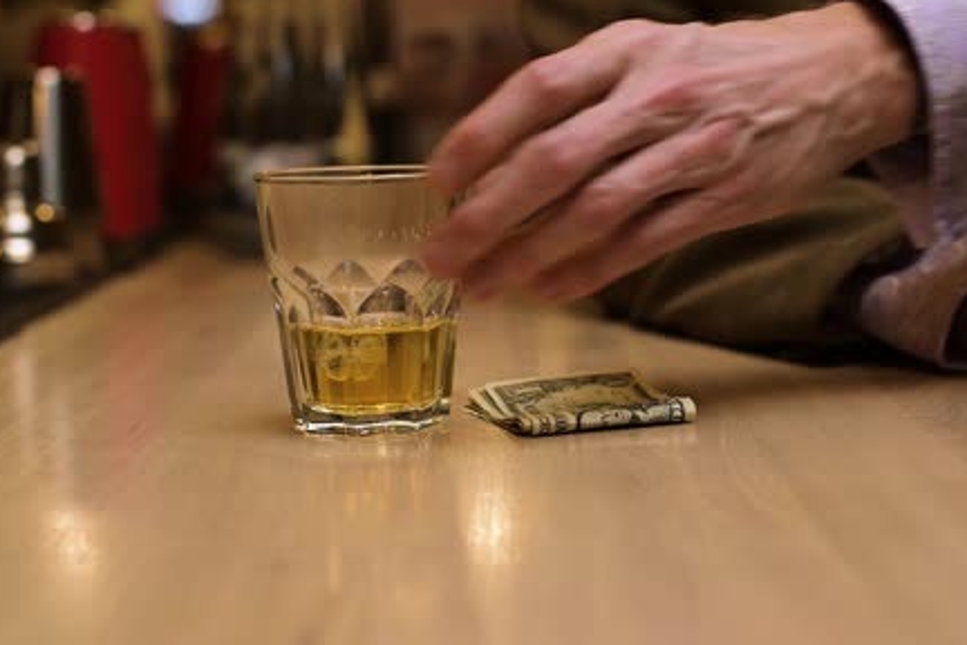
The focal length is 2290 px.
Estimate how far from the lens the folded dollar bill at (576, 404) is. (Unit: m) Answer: 0.877
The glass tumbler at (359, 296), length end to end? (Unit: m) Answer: 0.100
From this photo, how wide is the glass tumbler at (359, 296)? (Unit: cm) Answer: 6.7
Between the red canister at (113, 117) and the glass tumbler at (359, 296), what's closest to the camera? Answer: glass tumbler
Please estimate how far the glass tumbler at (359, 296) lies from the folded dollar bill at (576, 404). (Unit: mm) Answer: 94
